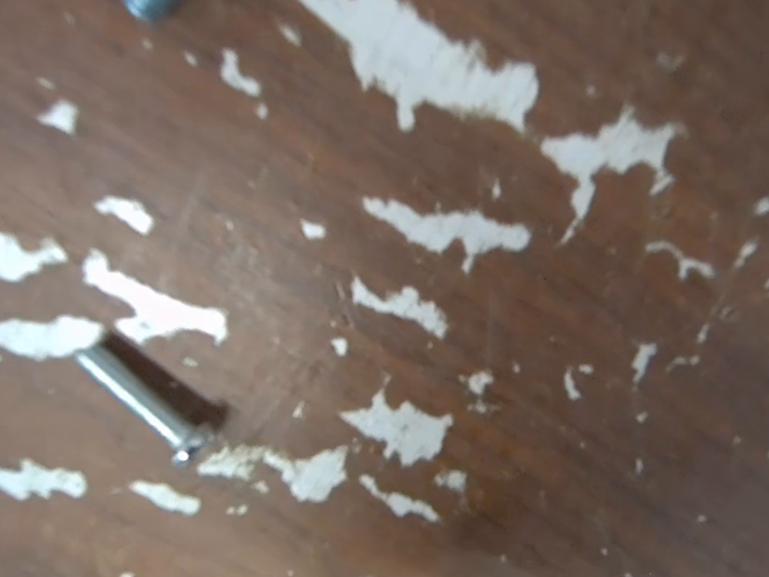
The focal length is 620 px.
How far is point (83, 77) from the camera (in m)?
0.085
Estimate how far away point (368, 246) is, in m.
0.092
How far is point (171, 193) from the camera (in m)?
0.090
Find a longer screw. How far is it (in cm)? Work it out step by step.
Location: (112, 374)
Opposite edges: (94, 345), (196, 451)
Apparent size = √((196 - 94)² + (451 - 345)²) = 147 px
Physical size ≈ 2.1 cm
Distance = focal length · physical size / apparent size = 620 · 2.1 / 147 = 8.9 cm
